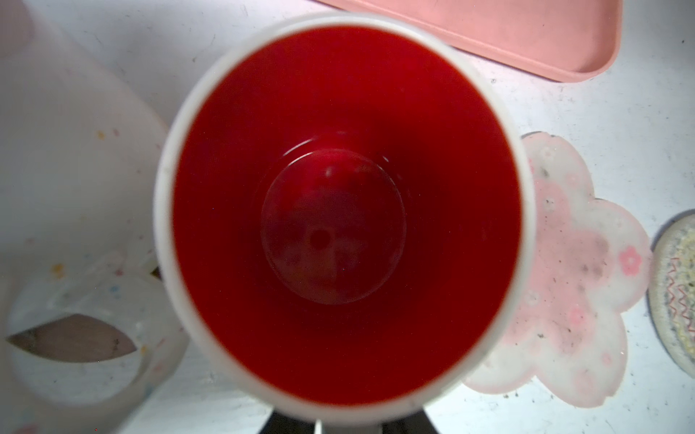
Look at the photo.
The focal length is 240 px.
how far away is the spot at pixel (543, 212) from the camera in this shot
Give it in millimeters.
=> Maybe 156 mm.
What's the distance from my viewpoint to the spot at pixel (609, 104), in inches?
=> It's roughly 6.8 in from the lens.
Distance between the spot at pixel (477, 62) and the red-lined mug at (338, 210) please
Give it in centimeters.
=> Roughly 13.4 cm in a straight line.
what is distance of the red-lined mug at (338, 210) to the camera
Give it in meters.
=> 0.130 m, roughly.
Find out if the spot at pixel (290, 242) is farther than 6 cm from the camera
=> yes
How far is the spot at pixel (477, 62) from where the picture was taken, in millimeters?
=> Estimated at 163 mm.
